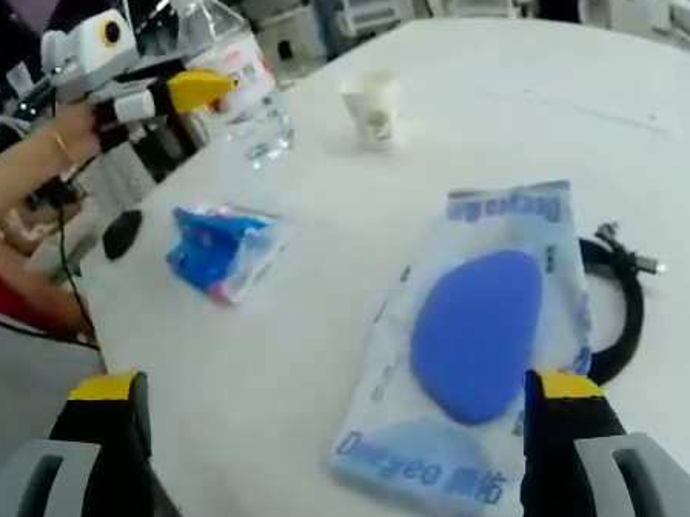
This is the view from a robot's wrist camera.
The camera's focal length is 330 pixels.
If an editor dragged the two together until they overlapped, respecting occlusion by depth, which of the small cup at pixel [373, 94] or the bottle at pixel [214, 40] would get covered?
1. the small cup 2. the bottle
1
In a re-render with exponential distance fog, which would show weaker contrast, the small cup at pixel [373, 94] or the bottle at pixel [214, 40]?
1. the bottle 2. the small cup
2
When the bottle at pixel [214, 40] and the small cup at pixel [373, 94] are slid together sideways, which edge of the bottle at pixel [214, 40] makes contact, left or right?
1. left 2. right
2
